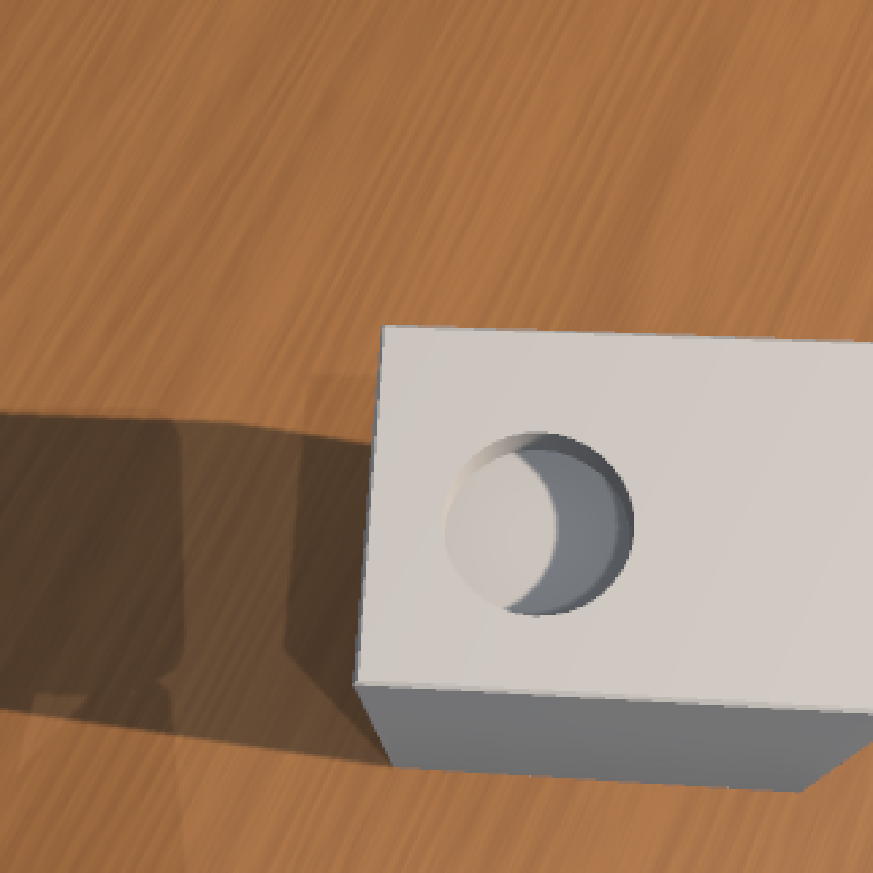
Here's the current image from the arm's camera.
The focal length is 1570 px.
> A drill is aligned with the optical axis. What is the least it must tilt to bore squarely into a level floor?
Around 20°.
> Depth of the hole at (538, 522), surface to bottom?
Around 0.6 centimeters.
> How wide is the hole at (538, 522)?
Around 2.3 centimeters.
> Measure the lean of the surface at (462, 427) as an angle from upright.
Around 90°.
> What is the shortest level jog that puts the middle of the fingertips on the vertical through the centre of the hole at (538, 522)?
Around 5.4 centimeters.
